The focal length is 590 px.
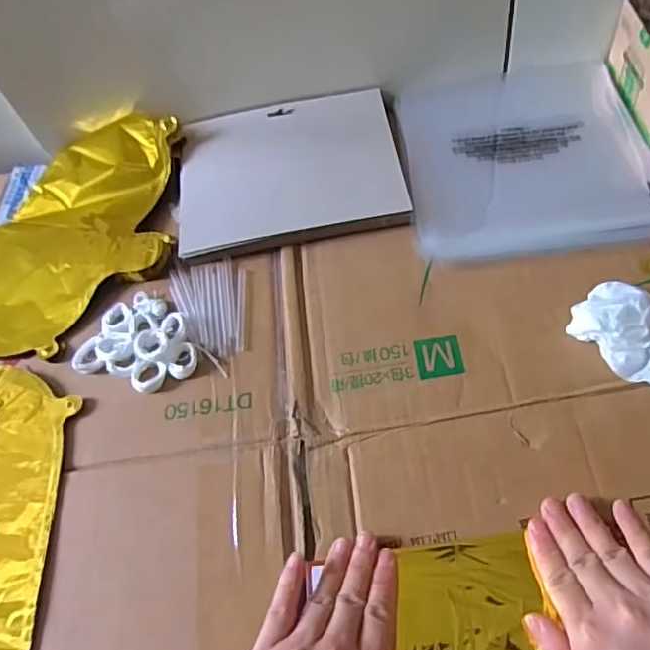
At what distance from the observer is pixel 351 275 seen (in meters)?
0.48

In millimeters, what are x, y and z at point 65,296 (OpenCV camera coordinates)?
(-208, -22, 510)

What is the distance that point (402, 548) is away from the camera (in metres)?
0.36

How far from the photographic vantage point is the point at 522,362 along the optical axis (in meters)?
0.41

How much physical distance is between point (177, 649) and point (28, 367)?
0.25 m

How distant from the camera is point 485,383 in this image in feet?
1.35

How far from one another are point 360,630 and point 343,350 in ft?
0.64

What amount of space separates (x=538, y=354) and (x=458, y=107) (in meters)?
0.29

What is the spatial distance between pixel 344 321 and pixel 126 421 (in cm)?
17.6

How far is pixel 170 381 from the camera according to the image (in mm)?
455

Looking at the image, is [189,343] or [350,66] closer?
[189,343]

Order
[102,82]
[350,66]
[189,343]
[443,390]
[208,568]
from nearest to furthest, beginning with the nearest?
[208,568], [443,390], [189,343], [102,82], [350,66]

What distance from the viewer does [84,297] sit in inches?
19.87

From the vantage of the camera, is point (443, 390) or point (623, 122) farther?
point (623, 122)

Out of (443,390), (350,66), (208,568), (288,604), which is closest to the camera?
(288,604)

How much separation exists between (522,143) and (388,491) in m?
0.34

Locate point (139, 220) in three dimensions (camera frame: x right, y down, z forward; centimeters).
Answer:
(-15.9, -9.1, 54.1)

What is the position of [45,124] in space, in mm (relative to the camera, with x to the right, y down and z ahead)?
(-260, -189, 597)

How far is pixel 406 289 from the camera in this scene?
466 millimetres

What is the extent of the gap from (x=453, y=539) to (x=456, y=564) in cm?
1.5

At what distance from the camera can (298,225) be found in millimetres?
515

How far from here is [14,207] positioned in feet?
1.95

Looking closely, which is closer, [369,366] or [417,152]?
[369,366]
